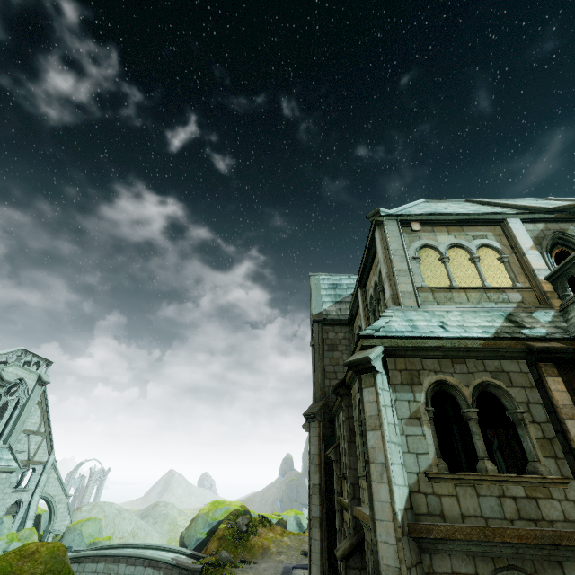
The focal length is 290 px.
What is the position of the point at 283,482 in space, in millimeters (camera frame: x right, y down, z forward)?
(-1104, 53355, 78500)

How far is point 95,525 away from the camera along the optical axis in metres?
26.9

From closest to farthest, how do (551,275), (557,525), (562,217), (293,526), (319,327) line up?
(557,525), (551,275), (562,217), (319,327), (293,526)

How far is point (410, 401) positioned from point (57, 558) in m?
15.4

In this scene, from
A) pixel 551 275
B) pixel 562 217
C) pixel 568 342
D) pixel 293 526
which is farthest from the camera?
pixel 293 526

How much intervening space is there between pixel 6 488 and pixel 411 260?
1197 inches

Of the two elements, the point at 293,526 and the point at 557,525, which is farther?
the point at 293,526

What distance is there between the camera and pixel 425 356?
683 centimetres

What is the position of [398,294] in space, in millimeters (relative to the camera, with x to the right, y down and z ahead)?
(3467, 211, 8984)

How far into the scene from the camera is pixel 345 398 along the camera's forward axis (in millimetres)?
9547

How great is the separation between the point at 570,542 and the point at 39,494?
39.4m

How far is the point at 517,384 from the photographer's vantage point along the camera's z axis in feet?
21.2

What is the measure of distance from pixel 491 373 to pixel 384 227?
19.3ft

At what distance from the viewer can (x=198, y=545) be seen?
2636 centimetres

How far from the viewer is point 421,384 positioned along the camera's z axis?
6.61m

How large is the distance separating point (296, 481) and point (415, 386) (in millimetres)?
84411

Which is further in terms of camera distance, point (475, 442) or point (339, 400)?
point (339, 400)

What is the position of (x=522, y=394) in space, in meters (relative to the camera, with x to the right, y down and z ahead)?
(5.19, 2.37, 6.36)

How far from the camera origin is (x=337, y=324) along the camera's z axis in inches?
723

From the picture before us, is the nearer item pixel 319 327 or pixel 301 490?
pixel 319 327

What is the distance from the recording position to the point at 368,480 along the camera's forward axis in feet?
18.4

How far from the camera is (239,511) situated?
95.7ft

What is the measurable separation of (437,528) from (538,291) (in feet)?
25.2
